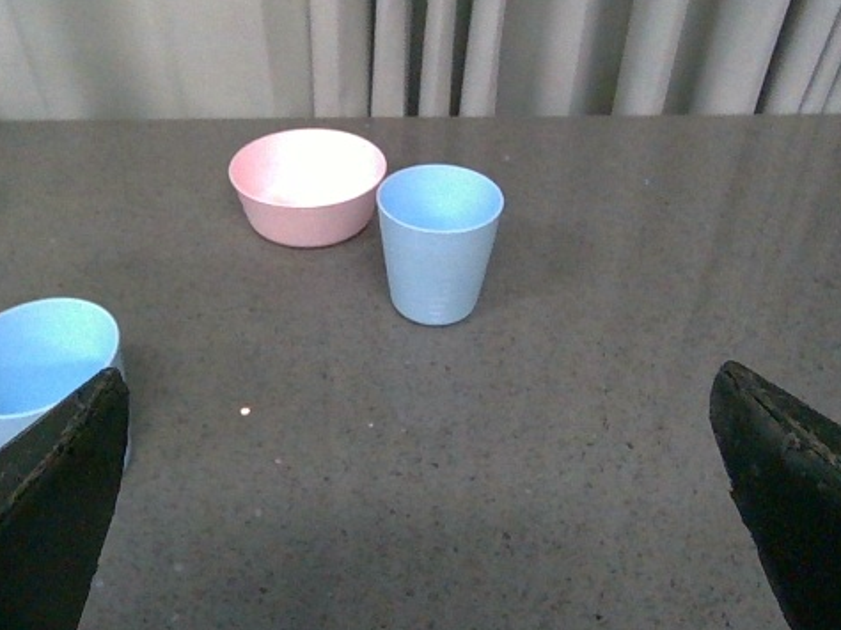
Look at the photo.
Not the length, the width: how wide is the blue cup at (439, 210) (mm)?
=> 65 mm.
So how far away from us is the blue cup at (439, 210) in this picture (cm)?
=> 47.1 cm.
